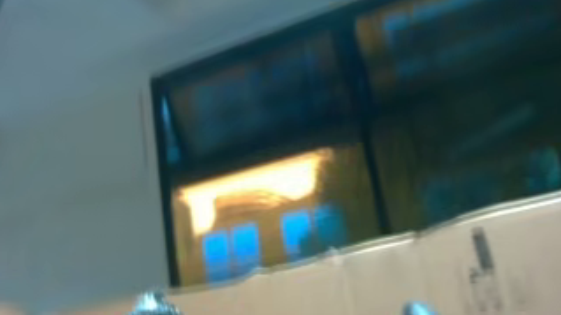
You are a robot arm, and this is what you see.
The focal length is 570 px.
Please estimate how far the point at 108,44 lies from the point at 419,32.
1) 13.2 feet
2) 28.2 feet
3) 6.2 feet
Answer: 3
Report the point-to-point distance between the point at 81,94 and the point at 451,182.
1) 5.4 feet
2) 3.5 feet
3) 2.3 feet
4) 8.3 feet
Answer: 4
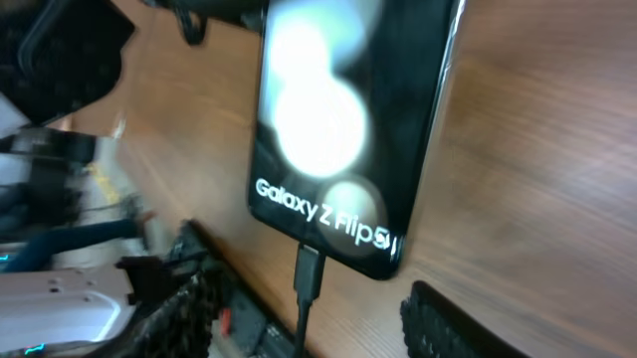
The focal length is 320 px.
Please estimate how far the point at 21,315 lies from the point at 311,219.
1) 1.8 feet
2) 0.5 feet
3) 0.3 feet
4) 1.0 feet
Answer: 4
Report the point-to-point distance between the point at 375,253 and the point at 59,328.
1) 0.5 feet
2) 1.1 feet
3) 4.6 feet
4) 2.2 feet
Answer: 2
